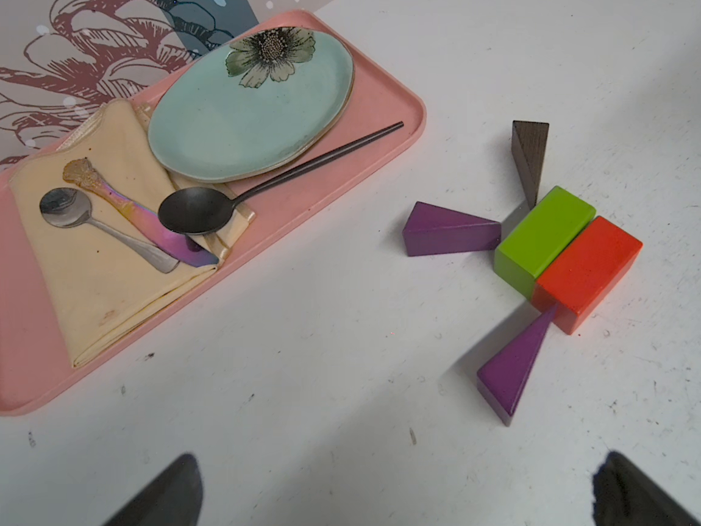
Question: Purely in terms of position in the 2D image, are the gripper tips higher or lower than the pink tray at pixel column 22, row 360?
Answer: lower

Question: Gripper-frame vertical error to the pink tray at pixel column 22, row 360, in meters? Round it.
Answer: down by 0.12 m

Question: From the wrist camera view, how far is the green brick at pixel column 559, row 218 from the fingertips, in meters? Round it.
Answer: 0.20 m

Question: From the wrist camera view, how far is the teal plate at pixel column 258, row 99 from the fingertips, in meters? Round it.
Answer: 0.38 m

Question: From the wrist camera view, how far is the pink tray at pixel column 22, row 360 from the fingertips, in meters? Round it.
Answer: 0.34 m

